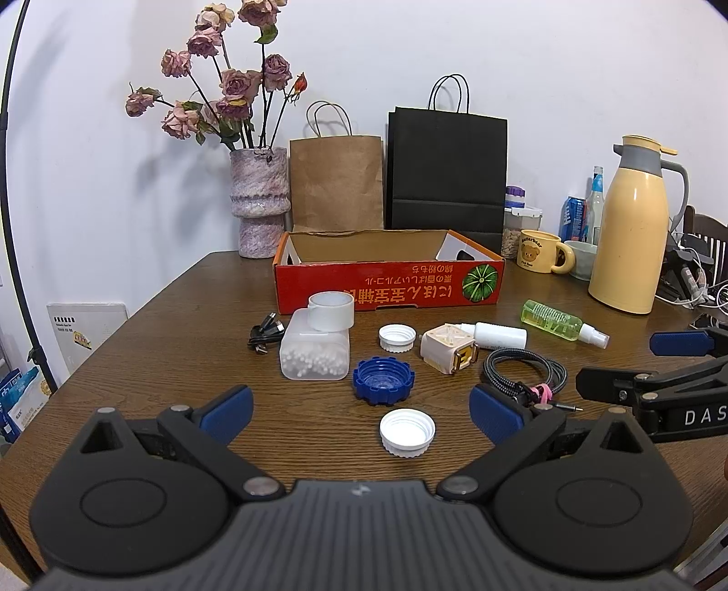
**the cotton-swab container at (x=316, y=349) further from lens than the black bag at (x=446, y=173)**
No.

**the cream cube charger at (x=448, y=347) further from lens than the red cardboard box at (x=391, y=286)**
No.

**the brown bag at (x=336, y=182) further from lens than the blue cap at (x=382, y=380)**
Yes.

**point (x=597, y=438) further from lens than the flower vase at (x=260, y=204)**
No.

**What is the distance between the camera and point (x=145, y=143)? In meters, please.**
It's roughly 0.691 meters from the lens.

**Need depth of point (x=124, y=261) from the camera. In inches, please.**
It's roughly 31.9 inches from the lens.

